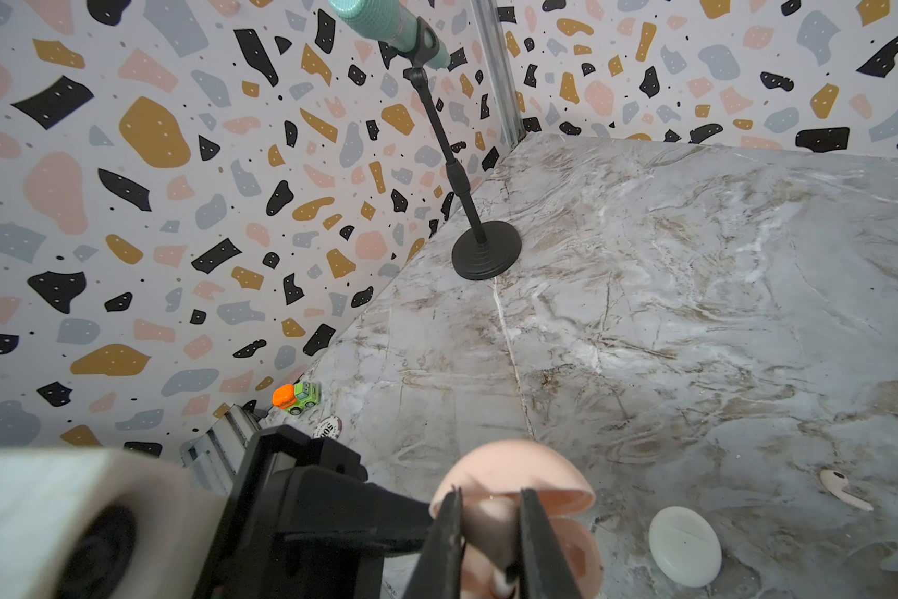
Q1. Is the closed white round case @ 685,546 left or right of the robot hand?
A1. right

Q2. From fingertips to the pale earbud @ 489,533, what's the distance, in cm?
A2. 0.6 cm

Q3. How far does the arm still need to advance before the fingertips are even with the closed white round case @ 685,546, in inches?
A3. 3.9 in

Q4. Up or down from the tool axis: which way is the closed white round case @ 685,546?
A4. down

